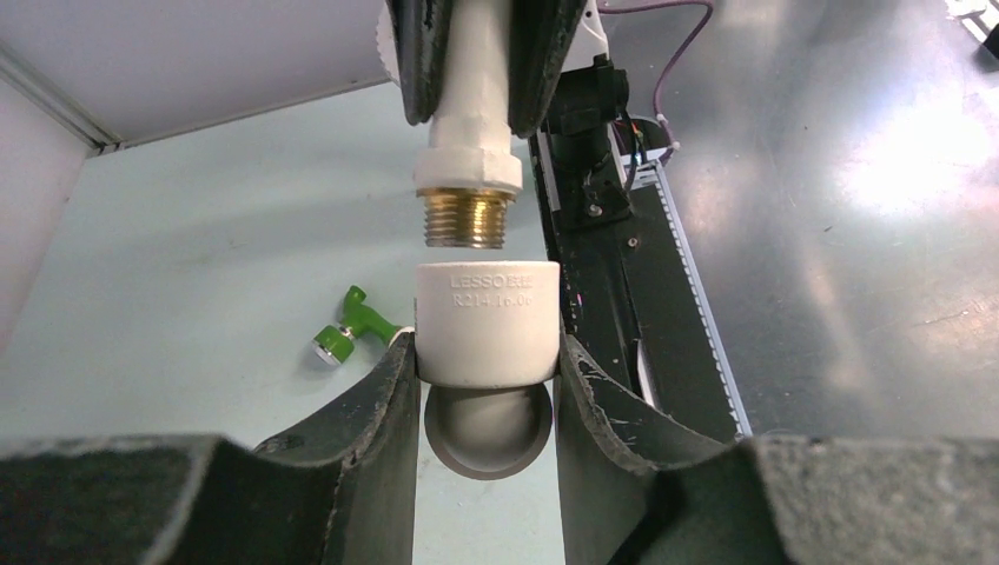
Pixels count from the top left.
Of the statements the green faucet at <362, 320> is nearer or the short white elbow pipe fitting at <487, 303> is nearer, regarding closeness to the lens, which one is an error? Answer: the green faucet is nearer
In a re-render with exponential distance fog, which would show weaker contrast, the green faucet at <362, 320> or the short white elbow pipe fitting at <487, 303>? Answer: the green faucet
